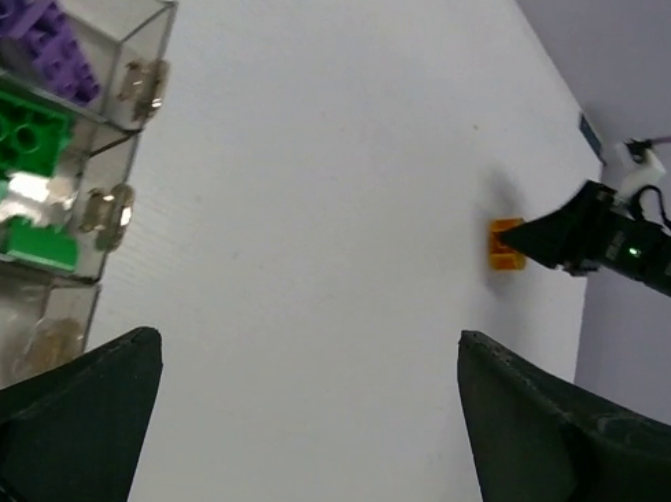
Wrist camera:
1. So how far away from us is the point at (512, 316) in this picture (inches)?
27.0
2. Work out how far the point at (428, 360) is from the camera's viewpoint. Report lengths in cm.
55.4
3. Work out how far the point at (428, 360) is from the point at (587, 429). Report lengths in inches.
19.2
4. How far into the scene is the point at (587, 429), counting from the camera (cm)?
7.8
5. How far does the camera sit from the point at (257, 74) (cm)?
41.5
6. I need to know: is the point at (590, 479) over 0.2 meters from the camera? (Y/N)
N
